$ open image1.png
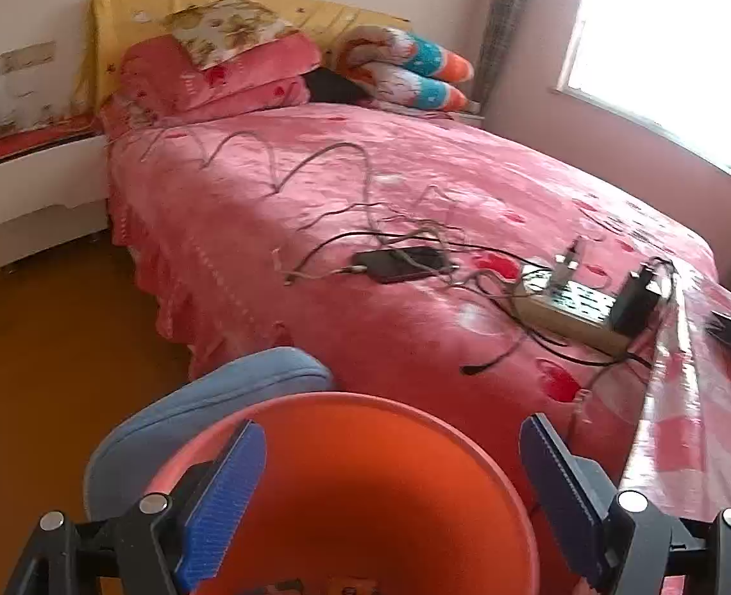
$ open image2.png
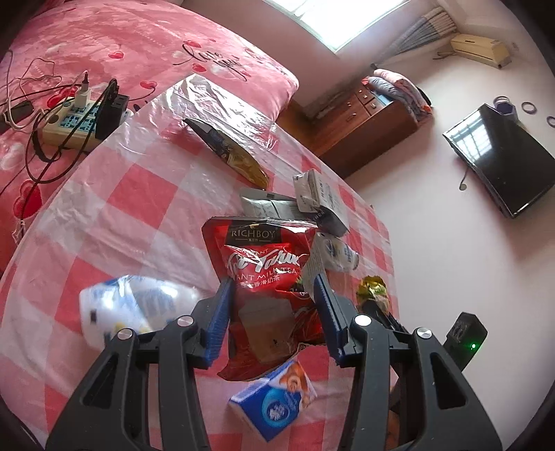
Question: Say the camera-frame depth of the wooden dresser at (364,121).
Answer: 1320 mm

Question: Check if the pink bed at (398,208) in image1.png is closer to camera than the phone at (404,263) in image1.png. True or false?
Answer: False

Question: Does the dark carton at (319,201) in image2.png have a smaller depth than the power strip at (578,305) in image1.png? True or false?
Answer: True

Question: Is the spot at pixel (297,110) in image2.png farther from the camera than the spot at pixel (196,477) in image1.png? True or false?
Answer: True

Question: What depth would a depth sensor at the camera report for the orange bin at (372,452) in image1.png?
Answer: 266 mm

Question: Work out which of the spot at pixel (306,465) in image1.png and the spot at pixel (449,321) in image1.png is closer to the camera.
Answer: The spot at pixel (306,465) in image1.png

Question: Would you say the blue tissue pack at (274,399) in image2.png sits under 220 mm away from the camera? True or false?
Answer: True

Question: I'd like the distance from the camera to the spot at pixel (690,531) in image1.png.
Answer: 53 mm

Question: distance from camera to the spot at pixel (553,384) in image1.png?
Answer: 320 mm

